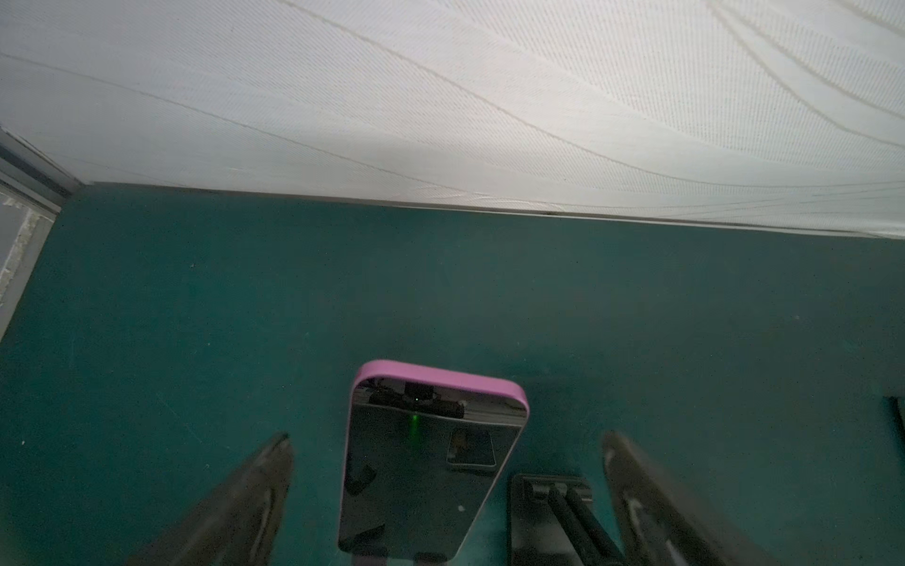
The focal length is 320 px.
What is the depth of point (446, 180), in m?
0.330
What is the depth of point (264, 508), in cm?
8.1
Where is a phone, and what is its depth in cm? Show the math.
Position in the image: (425, 470)
Edge pixels: (345, 455), (497, 480)
Apparent size = √((497 - 345)² + (480 - 455)²) = 154 px
Real size ≈ 7.0 cm
Depth = focal length × real size / apparent size = 320 × 7.0 / 154 = 14.5 cm
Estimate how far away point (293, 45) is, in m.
0.207
